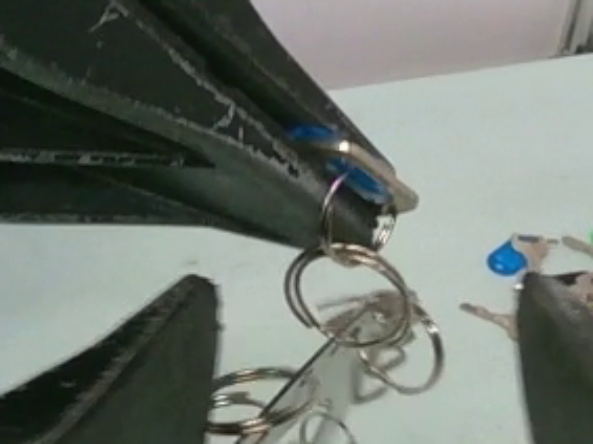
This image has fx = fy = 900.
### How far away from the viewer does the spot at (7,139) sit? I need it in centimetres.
14 centimetres.

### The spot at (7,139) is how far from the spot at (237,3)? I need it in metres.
0.04 metres.

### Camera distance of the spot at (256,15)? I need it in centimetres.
14 centimetres.

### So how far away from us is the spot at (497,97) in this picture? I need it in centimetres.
75 centimetres.

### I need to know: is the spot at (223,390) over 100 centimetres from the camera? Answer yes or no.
No.

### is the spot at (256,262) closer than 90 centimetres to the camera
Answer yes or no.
Yes.

